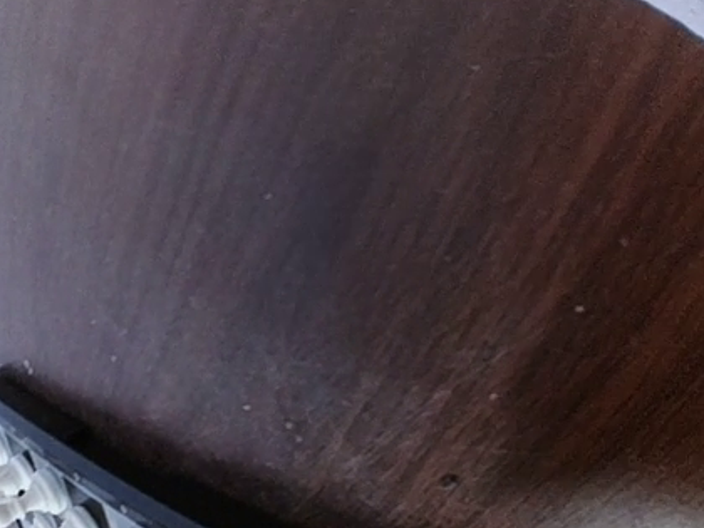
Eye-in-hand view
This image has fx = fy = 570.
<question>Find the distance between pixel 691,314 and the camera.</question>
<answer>Around 0.075 m.</answer>
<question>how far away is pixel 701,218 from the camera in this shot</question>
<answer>Around 0.072 m.</answer>
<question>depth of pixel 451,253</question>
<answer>Around 0.097 m.</answer>
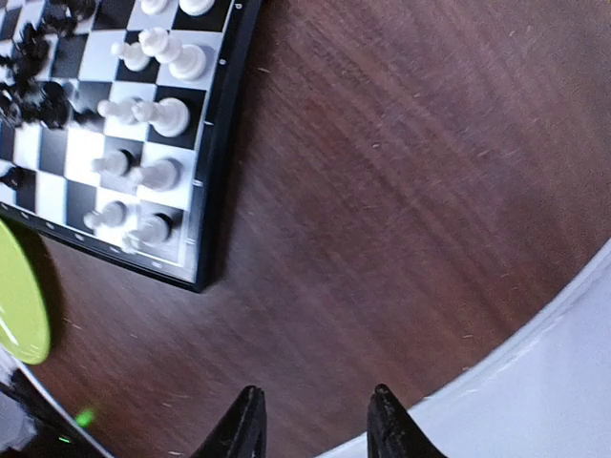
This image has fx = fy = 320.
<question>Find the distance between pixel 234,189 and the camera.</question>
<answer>Around 0.176 m.</answer>
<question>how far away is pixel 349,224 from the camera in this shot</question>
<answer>Around 0.174 m.</answer>
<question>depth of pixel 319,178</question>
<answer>Around 0.170 m.</answer>
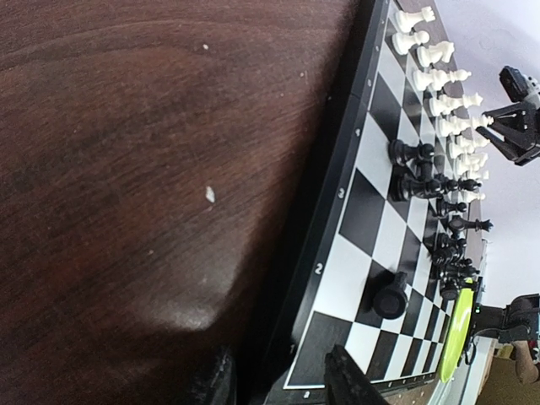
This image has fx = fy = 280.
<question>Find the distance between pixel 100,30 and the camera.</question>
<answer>Around 0.062 m.</answer>
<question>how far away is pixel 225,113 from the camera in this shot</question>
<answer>Around 0.094 m.</answer>
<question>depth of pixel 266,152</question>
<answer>Around 0.107 m.</answer>
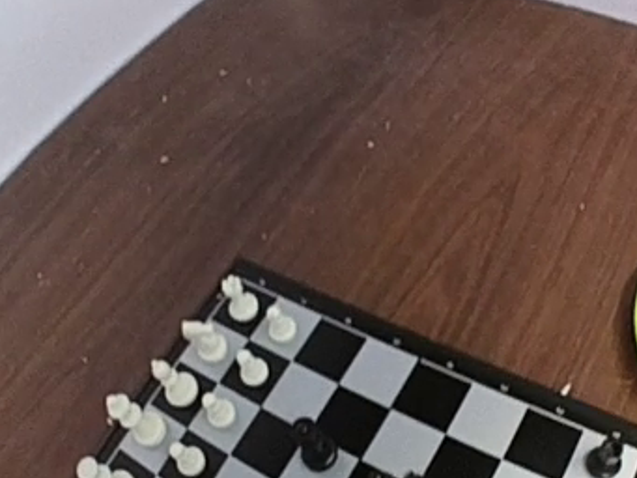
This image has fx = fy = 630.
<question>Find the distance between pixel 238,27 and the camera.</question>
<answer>Around 0.619 m.</answer>
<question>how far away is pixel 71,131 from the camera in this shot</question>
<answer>Around 0.575 m.</answer>
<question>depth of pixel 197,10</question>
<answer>Around 0.666 m.</answer>
